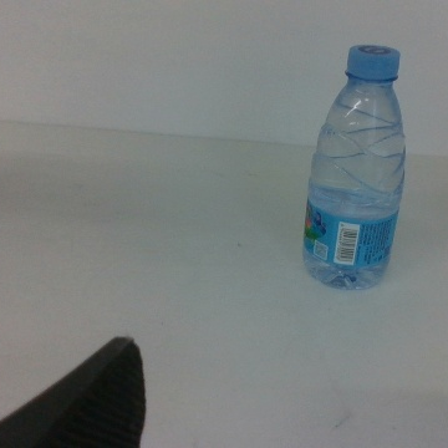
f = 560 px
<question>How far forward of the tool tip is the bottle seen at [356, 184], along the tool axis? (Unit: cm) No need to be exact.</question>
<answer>26 cm</answer>
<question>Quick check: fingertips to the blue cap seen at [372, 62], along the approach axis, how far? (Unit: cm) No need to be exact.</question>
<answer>26 cm</answer>
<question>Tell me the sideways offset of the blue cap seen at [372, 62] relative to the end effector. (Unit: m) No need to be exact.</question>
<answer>right by 0.05 m</answer>
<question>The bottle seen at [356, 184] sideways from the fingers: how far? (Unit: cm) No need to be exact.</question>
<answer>right by 4 cm</answer>
